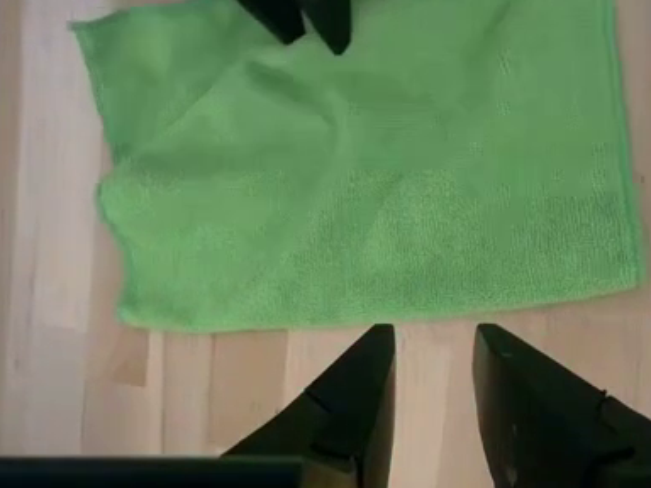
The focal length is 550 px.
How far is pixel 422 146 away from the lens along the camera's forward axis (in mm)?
283

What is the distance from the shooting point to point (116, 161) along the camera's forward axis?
350 millimetres

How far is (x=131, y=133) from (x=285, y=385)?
177 mm

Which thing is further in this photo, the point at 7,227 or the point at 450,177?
the point at 7,227

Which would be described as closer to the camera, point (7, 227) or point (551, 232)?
point (551, 232)

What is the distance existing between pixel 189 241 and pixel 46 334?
12.6 cm

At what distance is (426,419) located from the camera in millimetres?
283

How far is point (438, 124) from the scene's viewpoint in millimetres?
281

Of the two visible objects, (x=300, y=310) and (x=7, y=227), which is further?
(x=7, y=227)

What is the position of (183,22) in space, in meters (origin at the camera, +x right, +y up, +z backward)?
(-0.081, 0.127, -0.329)

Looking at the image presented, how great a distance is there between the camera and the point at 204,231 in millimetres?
327

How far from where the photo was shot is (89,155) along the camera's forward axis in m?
0.363

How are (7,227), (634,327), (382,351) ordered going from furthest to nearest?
(7,227)
(634,327)
(382,351)

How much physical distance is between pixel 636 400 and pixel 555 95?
0.154 m

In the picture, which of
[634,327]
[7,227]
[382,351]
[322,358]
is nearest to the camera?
[382,351]

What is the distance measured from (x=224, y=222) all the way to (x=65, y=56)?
0.523ft

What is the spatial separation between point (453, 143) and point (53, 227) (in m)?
0.261

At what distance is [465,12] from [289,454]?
0.271m

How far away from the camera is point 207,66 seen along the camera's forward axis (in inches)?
12.75

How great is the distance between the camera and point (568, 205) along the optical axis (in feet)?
0.848

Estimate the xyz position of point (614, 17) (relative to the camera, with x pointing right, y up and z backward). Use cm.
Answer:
(14.0, 11.0, -25.7)

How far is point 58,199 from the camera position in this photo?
0.371 meters

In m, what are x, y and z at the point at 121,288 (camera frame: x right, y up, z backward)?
(-0.126, -0.028, -0.352)
